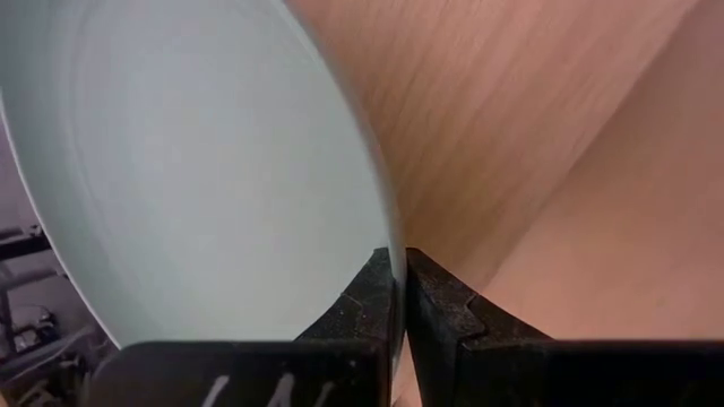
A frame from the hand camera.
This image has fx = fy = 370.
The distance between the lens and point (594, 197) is 128 millimetres.
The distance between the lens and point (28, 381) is 2520 millimetres.
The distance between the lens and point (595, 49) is 81 millimetres.
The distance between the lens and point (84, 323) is 2832 millimetres.
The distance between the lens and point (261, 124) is 115 millimetres.
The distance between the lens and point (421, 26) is 101 millimetres.
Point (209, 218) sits 154 millimetres from the camera.
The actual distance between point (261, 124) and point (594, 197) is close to 116 millimetres.
